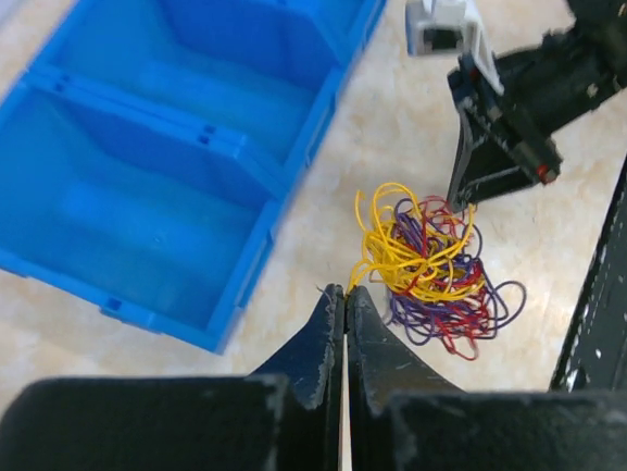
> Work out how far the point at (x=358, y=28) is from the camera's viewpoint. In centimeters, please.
It's about 47.4 centimeters away.
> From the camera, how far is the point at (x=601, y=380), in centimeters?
Maybe 40.6 centimeters.
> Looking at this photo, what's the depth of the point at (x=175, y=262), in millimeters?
462 millimeters, roughly.
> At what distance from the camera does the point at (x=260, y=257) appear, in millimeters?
I'd estimate 421 millimeters.
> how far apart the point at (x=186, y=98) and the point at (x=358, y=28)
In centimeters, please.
Straight line: 20.0 centimeters.
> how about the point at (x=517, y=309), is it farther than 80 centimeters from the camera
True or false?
False.
